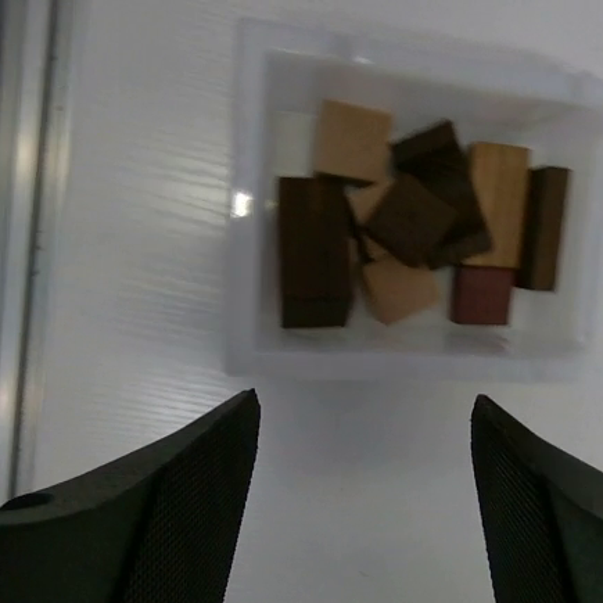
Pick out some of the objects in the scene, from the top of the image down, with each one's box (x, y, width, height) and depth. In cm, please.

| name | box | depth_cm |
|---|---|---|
| light wooden block | [313, 100, 79, 84] | 23.5 |
| dark brown wooden block | [392, 122, 100, 146] | 23.9 |
| light wooden block | [463, 143, 67, 126] | 26.1 |
| dark brown wooden block | [516, 166, 55, 125] | 25.6 |
| dark brown wooden block | [363, 173, 93, 95] | 23.4 |
| dark brown wooden block | [277, 177, 75, 152] | 23.9 |
| light wooden block | [347, 179, 47, 82] | 24.1 |
| light wooden block | [362, 258, 77, 66] | 26.2 |
| dark brown wooden block | [451, 266, 63, 60] | 27.5 |

